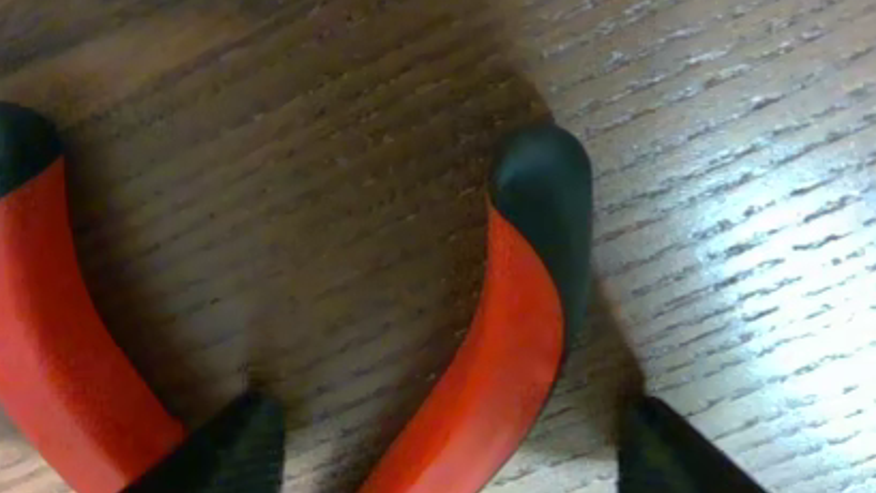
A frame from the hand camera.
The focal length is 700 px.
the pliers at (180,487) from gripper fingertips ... 39 millimetres.
